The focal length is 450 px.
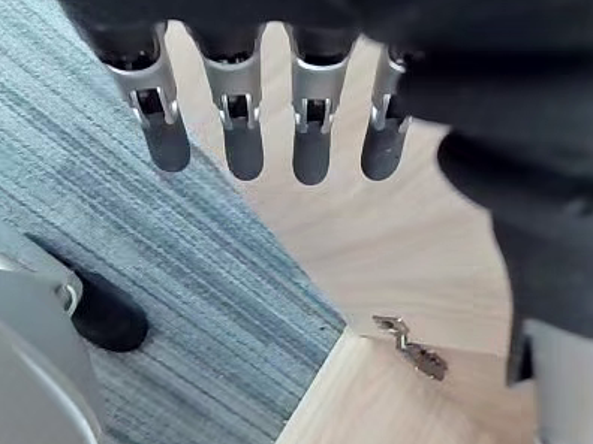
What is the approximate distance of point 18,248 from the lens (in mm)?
529

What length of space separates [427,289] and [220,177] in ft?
1.119

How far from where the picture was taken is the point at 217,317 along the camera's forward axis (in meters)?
0.604

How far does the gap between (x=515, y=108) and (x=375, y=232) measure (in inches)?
14.40

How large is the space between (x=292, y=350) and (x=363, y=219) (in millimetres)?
303

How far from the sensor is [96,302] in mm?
538

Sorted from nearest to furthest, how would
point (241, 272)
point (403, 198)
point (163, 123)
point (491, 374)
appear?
point (163, 123) < point (403, 198) < point (491, 374) < point (241, 272)

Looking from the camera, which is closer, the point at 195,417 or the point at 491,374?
the point at 491,374

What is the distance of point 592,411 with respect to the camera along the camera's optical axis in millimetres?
51

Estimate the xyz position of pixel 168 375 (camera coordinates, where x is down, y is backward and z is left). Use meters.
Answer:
(0.198, -0.568, 0.163)

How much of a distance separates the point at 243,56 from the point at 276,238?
0.480 m

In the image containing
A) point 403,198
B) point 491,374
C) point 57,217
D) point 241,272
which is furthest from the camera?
point 241,272

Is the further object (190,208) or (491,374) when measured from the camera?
(190,208)

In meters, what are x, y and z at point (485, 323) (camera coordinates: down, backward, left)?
(0.086, -0.377, -0.159)

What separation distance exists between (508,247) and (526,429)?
57.8cm

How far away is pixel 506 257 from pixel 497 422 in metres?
0.610

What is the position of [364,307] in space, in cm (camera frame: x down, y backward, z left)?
(10.3, -54.2, -8.3)

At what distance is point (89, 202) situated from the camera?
1.855 ft

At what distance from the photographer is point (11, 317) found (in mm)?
223

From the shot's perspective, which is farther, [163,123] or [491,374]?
[491,374]

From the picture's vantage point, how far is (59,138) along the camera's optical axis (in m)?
0.566

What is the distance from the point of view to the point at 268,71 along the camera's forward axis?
0.362m

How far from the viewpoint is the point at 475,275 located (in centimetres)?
34.3
